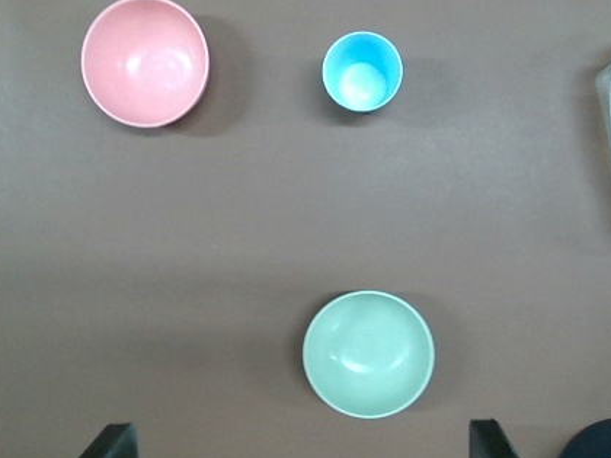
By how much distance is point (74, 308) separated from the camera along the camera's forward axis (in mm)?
673

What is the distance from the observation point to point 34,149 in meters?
0.667

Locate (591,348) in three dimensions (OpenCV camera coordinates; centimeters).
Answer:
(31.6, 13.2, 60.1)

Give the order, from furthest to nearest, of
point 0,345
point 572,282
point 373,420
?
1. point 0,345
2. point 373,420
3. point 572,282

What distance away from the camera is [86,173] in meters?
0.661

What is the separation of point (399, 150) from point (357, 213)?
83mm

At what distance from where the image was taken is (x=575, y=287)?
59.9 centimetres

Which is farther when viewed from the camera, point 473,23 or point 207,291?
point 207,291

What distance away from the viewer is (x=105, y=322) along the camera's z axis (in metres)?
0.670

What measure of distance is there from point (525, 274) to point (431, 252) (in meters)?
0.106

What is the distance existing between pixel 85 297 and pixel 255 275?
7.98 inches

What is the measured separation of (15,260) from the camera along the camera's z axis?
0.679 meters

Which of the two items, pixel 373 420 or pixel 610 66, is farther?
pixel 373 420

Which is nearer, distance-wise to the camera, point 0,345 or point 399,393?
point 399,393

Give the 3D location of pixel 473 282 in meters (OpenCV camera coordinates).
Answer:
(0.186, 0.060, 0.614)

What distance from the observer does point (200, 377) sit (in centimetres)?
66.0

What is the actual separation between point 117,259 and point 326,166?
0.867 ft

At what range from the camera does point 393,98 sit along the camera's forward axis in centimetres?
61.2

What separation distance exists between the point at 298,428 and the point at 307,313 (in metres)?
0.135

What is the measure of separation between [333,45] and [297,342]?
1.072ft

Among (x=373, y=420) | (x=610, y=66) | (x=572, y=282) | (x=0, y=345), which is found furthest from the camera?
(x=0, y=345)

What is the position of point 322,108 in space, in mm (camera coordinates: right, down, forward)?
(19, -134, 622)

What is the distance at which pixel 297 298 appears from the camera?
64.0cm
